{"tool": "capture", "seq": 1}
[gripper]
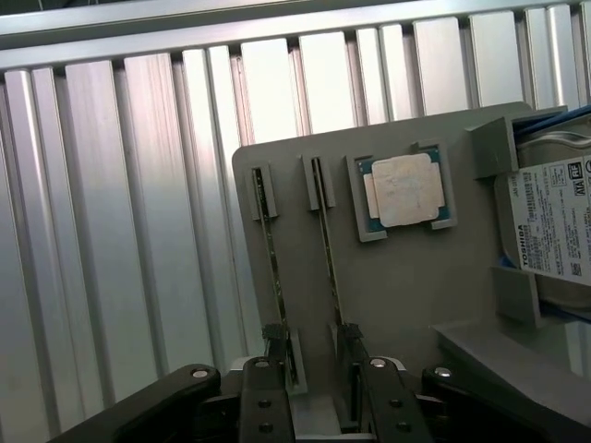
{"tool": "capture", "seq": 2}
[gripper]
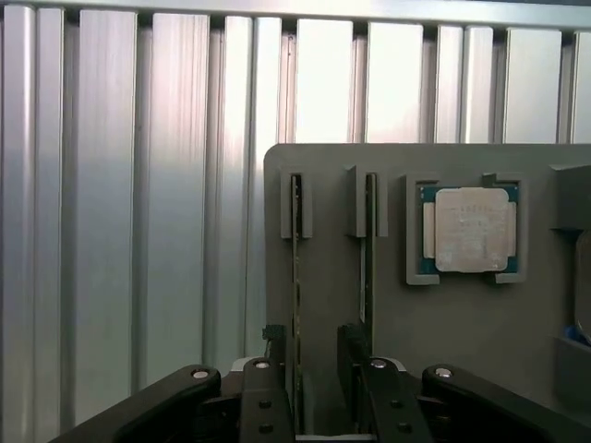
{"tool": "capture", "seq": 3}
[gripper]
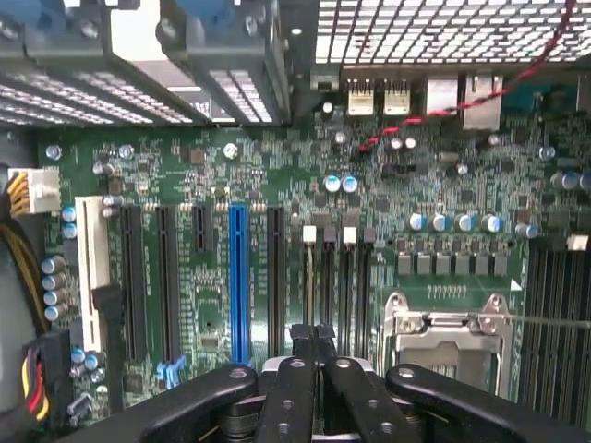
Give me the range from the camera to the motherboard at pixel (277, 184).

around 0.20 m

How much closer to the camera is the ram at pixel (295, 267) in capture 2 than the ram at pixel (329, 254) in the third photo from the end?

0.05 m

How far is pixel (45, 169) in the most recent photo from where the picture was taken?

around 0.20 m

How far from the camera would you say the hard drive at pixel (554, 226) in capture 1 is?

around 0.19 m

